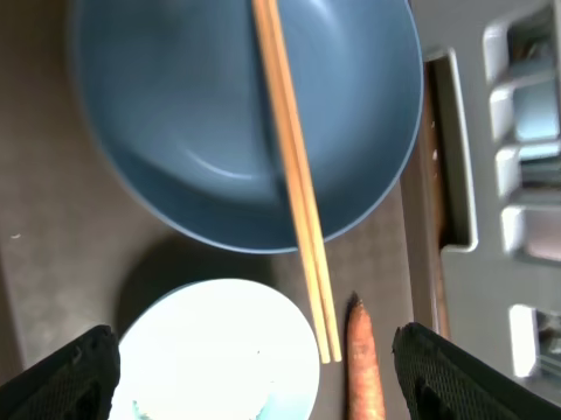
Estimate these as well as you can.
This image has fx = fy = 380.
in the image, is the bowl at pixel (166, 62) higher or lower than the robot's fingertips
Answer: In the image, the bowl at pixel (166, 62) appears higher than the robot's fingertips.
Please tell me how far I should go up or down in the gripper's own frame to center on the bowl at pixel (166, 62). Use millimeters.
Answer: Move the gripper 52 mm up.
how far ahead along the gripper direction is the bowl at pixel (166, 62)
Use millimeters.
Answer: About 175 mm along the axis.
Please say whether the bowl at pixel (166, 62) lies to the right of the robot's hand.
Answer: No
